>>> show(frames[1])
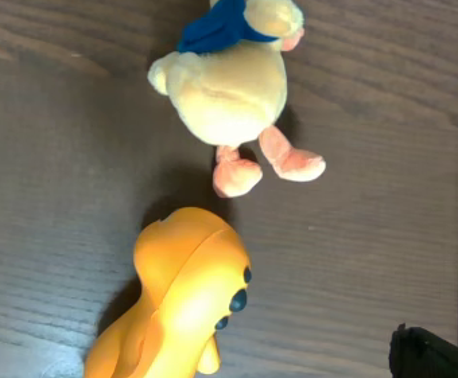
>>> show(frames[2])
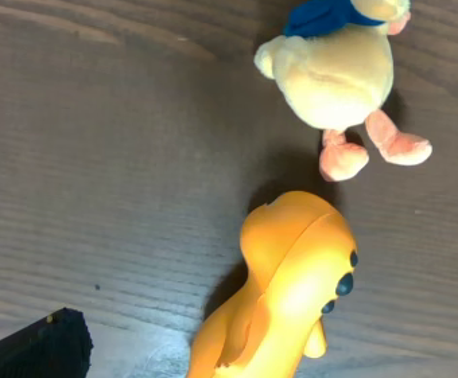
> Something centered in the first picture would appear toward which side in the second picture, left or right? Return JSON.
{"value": "right"}
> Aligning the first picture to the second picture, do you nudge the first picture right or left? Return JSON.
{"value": "right"}
